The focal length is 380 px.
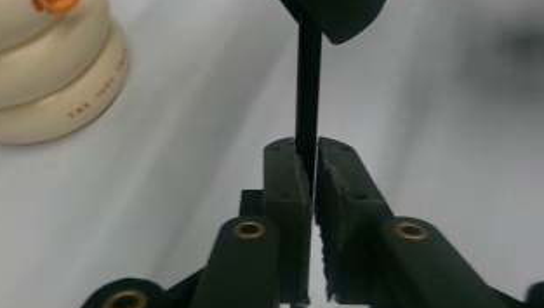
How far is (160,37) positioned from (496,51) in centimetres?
22.7

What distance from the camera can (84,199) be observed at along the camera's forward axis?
198 millimetres

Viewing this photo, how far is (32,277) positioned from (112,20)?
0.143 m

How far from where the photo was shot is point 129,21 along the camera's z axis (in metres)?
0.257

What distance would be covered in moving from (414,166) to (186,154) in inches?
5.04

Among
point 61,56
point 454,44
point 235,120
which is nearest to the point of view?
point 61,56

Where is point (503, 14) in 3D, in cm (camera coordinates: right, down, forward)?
(16.8, -10.1, 27.0)

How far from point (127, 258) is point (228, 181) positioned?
6.2 centimetres

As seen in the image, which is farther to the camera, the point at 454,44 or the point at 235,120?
the point at 454,44

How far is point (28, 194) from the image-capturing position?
0.650ft

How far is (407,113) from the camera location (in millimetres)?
228

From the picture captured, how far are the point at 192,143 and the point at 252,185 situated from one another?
1.70 inches

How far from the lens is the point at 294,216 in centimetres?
7.3

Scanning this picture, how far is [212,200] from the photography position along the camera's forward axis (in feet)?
0.654

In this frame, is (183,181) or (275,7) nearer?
(183,181)

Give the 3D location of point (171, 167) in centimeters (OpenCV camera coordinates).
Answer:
(-5.5, 0.8, 20.7)

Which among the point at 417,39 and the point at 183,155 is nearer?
the point at 183,155

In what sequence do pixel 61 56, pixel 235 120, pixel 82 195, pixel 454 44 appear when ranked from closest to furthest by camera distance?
pixel 61 56 < pixel 82 195 < pixel 235 120 < pixel 454 44

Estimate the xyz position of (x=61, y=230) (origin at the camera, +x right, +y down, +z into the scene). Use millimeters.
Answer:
(-106, 38, 190)

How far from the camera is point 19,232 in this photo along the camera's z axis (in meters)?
0.189

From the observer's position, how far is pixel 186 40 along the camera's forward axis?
0.820 ft

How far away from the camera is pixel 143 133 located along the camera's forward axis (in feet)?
0.712

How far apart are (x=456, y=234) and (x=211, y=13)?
0.208 m
